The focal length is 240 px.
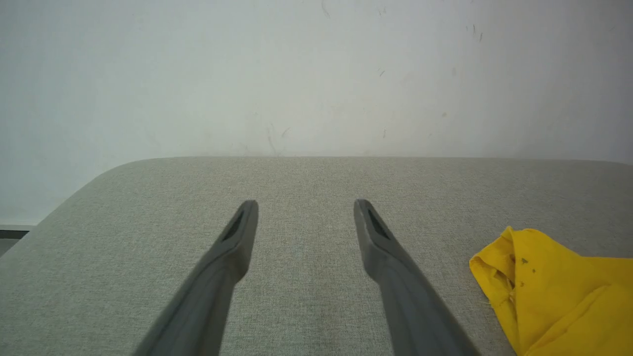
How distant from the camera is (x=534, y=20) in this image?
0.44 meters

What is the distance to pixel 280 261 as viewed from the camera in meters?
0.23

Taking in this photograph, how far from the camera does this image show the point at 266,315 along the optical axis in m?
0.19

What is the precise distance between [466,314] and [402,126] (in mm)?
436

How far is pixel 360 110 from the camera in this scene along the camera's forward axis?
0.54m

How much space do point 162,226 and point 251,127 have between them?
331 millimetres

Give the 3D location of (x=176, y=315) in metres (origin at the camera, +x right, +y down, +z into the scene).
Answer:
(-0.032, 0.033, 0.055)

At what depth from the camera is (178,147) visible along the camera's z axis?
597 mm

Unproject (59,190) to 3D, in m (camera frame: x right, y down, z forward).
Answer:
(-0.743, 0.055, 0.676)

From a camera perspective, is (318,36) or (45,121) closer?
(318,36)

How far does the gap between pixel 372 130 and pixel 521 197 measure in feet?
1.03

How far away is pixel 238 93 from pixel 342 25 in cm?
24.9

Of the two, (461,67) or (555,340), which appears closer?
(555,340)

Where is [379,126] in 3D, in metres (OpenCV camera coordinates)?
(0.145, -0.102, 0.561)

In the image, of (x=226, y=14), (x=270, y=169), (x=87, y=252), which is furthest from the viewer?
(x=226, y=14)

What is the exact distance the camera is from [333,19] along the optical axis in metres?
0.45

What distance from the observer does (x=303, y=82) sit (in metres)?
0.51

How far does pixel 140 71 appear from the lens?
49.8 centimetres

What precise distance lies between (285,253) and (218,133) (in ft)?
1.39

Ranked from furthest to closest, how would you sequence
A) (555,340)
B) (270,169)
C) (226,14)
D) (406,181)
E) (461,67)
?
(461,67) → (226,14) → (270,169) → (406,181) → (555,340)

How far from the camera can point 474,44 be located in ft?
1.53

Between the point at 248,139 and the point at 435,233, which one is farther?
the point at 248,139

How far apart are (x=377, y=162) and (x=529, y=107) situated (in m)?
0.41
